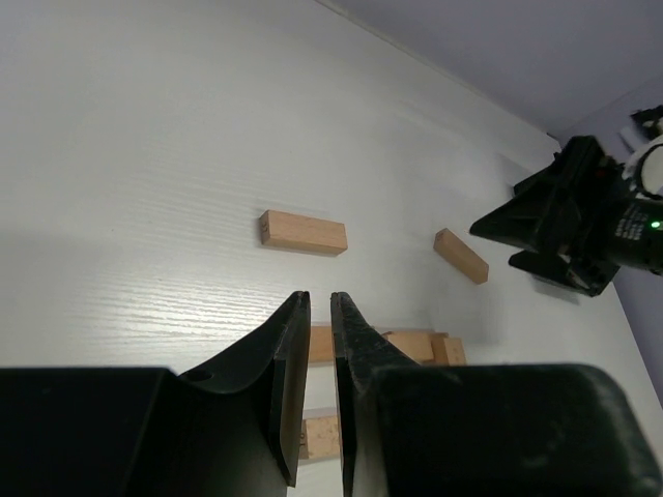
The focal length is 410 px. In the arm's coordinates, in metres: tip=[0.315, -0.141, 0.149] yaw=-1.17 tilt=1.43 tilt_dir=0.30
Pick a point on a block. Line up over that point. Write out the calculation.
Block: pixel (284, 230)
Where the gripper would land: (195, 373)
Gap right in the picture ≈ 0.046 m
Gap up in the picture ≈ 0.113 m
Picture right, in the arm's axes = (cos(yaw), sin(yaw)) = (cos(-1.17), sin(-1.17)) = (0.390, -0.921)
Picture up, in the arm's axes = (-sin(yaw), cos(yaw)) = (0.921, 0.390)
Move = gap right × picture right + gap up × picture up = 0.046 × (0.390, -0.921) + 0.113 × (0.921, 0.390) = (0.122, 0.002) m
Target = tip + move = (0.315, -0.141) + (0.122, 0.002) = (0.437, -0.139) m
Length of the move = √(0.122² + 0.002²) = 0.122 m
Already lined up (within 0.02 m)? 0.122 ≥ 0.02, so no
